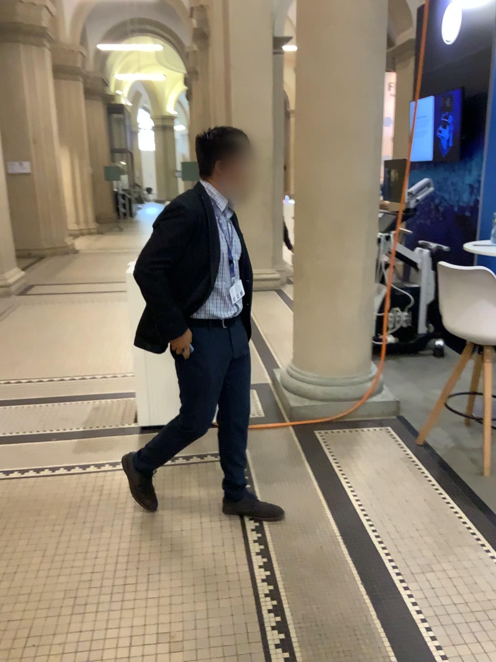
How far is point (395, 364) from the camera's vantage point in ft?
14.7

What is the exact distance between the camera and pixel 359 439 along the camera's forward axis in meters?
3.29

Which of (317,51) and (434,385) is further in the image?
(434,385)

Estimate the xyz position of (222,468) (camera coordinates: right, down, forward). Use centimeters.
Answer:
(-12, 64, 256)

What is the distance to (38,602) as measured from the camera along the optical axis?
2066mm

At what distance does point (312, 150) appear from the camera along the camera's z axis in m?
3.24

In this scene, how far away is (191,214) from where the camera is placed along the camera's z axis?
2111 millimetres

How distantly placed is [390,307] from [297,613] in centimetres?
312

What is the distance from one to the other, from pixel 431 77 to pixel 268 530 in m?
4.03

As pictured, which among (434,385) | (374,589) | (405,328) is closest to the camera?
(374,589)

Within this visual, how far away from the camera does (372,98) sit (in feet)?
10.4

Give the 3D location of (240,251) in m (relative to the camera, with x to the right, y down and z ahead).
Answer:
(-0.04, -0.34, 2.42)

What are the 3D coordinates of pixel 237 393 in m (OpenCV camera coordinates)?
(-0.05, 0.28, 2.45)

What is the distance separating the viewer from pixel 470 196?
14.8 feet

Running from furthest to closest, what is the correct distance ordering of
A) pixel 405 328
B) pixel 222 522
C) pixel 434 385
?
1. pixel 405 328
2. pixel 434 385
3. pixel 222 522

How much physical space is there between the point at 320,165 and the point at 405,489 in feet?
6.08

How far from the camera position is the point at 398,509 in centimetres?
257

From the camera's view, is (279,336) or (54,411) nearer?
(54,411)

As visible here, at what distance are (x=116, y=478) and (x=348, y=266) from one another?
182cm

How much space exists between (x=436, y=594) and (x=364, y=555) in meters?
0.32

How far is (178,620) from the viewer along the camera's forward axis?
6.43 ft

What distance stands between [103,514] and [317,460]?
1169 millimetres

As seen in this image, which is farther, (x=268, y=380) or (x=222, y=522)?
(x=268, y=380)
